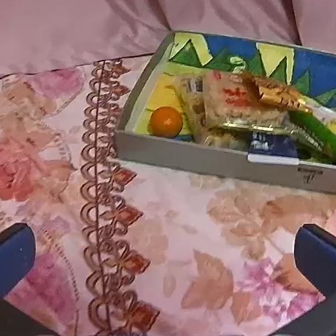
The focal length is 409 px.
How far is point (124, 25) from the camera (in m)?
0.63
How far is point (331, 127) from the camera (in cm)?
41.0
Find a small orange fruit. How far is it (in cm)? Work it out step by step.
Pixel: (165, 120)
Endpoints: (149, 119), (182, 124)
Size in the image = √((182 - 149)² + (124 - 119)²) = 33 px
Physical size ≈ 3.4 cm
Distance = focal length × physical size / size in the image = 409 × 3.4 / 33 = 42.1 cm
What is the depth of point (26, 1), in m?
0.58
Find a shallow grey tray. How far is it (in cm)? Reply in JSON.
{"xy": [288, 177], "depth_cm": 35.9}
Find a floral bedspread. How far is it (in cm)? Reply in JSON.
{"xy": [30, 181], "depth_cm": 35.2}
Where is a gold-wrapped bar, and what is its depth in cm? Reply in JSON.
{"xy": [273, 90], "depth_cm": 37.0}
